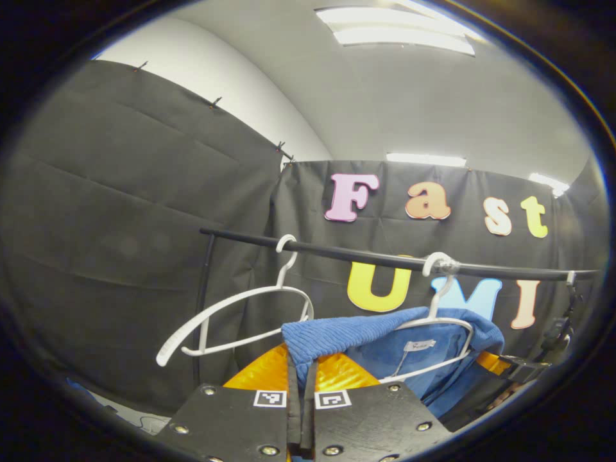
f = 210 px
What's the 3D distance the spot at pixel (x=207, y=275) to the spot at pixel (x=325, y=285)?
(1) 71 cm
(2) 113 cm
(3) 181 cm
(1) 71 cm
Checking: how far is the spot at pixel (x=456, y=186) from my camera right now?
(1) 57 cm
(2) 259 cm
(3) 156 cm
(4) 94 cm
(4) 94 cm
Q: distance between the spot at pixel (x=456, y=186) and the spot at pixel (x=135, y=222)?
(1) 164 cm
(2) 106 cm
(1) 164 cm
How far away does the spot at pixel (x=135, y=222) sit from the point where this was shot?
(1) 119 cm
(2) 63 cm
(2) 63 cm
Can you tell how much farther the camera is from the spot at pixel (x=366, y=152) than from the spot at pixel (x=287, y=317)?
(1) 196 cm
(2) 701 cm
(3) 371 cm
(1) 196 cm
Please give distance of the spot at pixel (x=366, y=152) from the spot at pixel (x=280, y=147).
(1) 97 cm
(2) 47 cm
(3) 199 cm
(3) 199 cm
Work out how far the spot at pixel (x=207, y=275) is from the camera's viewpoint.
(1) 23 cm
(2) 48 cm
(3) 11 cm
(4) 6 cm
(2) 48 cm
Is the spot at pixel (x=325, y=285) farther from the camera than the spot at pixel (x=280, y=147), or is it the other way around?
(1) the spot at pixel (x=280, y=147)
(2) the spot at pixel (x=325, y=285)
(1) the spot at pixel (x=280, y=147)
